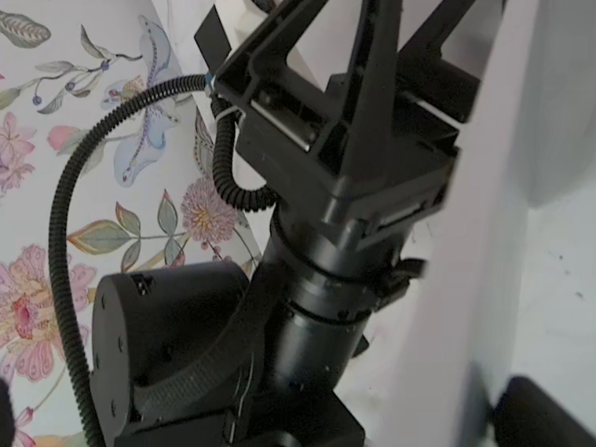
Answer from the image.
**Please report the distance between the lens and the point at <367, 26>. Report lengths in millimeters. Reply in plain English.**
The point at <367, 26> lies at roughly 150 millimeters from the camera.

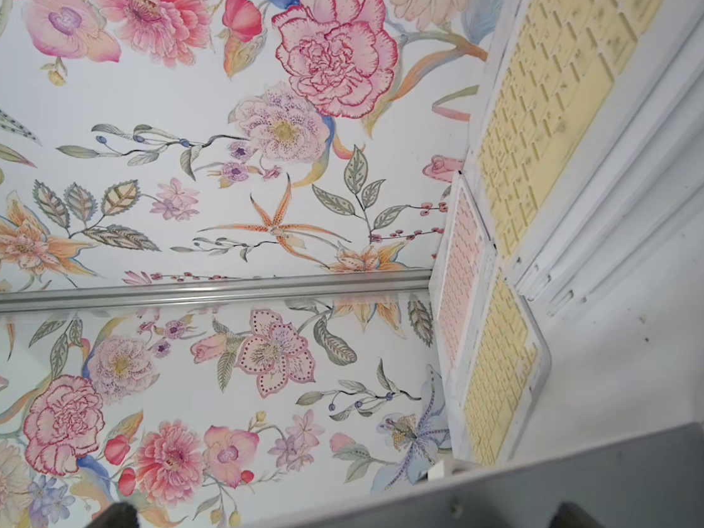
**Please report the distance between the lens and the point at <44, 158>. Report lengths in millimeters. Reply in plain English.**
The point at <44, 158> lies at roughly 561 millimeters from the camera.

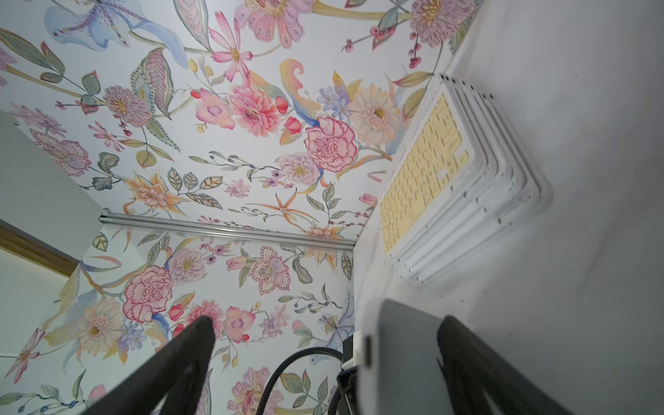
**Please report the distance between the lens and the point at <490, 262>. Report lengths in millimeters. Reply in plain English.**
The point at <490, 262> lies at roughly 240 millimeters from the camera.

